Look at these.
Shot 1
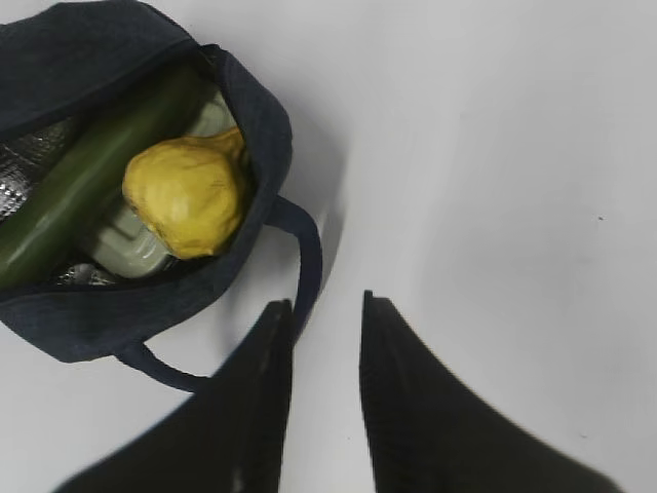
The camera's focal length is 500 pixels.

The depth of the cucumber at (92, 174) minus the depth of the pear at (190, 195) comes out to 4.3 centimetres.
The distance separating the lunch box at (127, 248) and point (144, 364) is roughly 7.9 centimetres.
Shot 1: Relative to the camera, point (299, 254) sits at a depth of 36.1 centimetres.
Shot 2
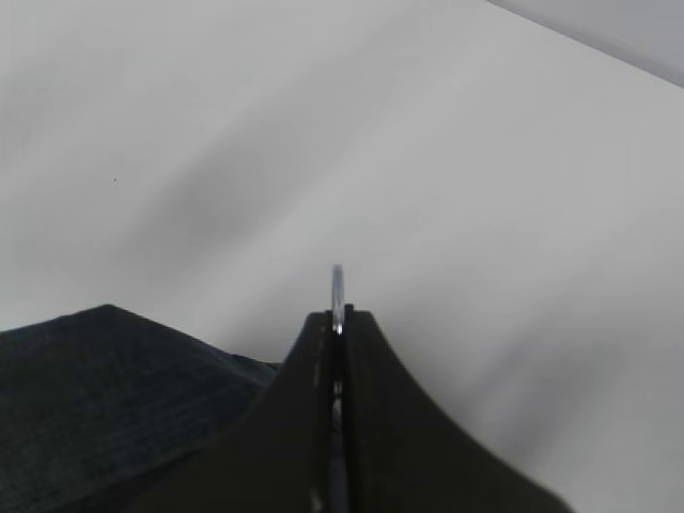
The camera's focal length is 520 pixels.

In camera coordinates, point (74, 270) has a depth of 38.1 centimetres.
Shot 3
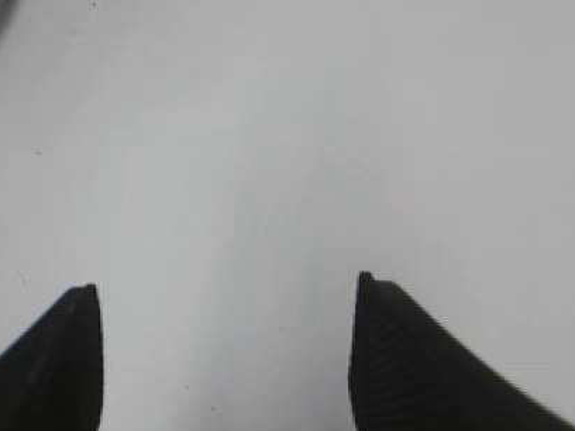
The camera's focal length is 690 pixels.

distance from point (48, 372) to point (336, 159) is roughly 32.7 centimetres
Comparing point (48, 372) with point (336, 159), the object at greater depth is point (336, 159).
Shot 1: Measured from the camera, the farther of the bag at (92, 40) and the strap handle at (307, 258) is the strap handle.
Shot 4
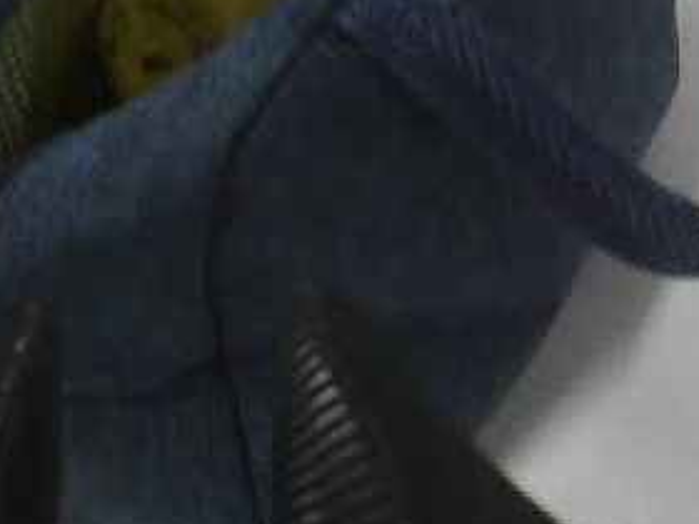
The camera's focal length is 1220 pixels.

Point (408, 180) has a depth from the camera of 23.2 centimetres.
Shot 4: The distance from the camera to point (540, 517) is 8.6 centimetres.
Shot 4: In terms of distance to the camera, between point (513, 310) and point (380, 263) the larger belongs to point (513, 310).
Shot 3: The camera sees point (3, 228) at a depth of 36.5 centimetres.
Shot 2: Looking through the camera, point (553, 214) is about 30.8 centimetres away.
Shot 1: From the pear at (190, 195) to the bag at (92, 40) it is 10.7 centimetres.
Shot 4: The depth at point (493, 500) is 8.7 centimetres.
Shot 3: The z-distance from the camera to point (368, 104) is 43.0 centimetres.
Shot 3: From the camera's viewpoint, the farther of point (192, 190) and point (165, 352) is point (192, 190).
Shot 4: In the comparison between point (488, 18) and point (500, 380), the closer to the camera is point (488, 18).
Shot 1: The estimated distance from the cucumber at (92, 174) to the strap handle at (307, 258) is 13.9 centimetres.
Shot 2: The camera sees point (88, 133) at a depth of 45.0 centimetres.
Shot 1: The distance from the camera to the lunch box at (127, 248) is 31.8 centimetres.
